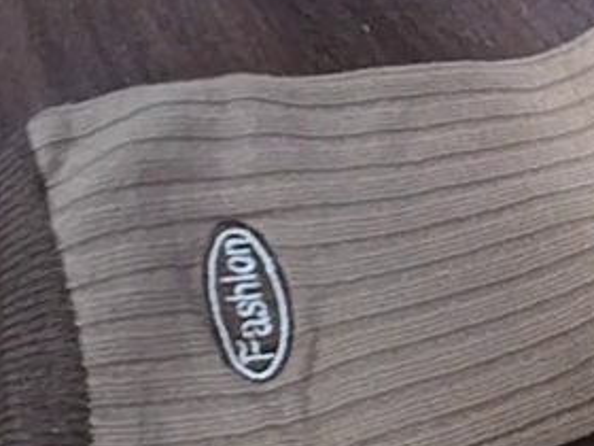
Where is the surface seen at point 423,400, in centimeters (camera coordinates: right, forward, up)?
(2.1, 11.8, -3.0)

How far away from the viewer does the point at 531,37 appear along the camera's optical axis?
15.5cm

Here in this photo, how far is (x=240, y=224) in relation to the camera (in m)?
0.123

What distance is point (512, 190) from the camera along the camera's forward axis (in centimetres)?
13.3

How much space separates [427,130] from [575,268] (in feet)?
0.127

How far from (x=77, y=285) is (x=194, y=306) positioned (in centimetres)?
2.0

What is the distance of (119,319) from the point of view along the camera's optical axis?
11.5cm

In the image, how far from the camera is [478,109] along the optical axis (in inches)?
5.53

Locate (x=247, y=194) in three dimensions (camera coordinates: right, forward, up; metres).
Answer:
(-0.009, 0.125, 0.005)

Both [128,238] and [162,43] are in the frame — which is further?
[162,43]

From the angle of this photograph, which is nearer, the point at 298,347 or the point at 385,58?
the point at 298,347

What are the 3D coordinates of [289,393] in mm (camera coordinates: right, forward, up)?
(-1, 116, -28)

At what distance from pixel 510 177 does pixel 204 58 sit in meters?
0.068

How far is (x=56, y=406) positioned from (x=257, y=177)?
53 mm

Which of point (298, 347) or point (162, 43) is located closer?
point (298, 347)

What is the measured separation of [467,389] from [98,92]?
0.094 metres

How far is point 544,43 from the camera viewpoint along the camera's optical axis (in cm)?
15.4

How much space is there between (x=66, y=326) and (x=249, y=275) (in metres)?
0.032

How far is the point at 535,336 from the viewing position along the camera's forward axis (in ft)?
0.400

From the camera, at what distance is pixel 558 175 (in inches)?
5.29

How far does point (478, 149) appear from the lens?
0.136 metres
